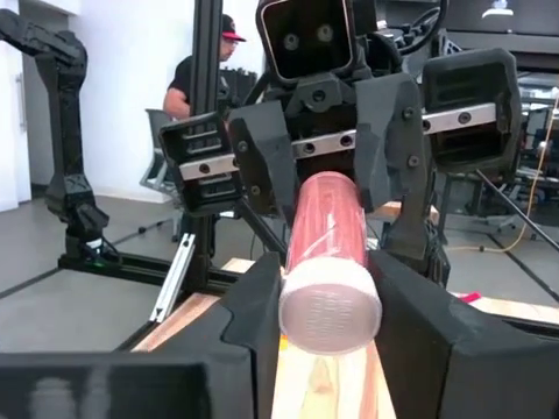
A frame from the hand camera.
Is it the spot at (312, 309) or the spot at (294, 354) that's farther from the camera?

the spot at (294, 354)

Relative to the camera, is the spot at (289, 63) nearer than the spot at (118, 109)?

yes

From where this photo was taken, how far away is the spot at (71, 20)? In inches, please. No need to be exact.

169 inches

Distance from camera: which is greater, the spot at (261, 315) or the spot at (312, 222)?

the spot at (312, 222)

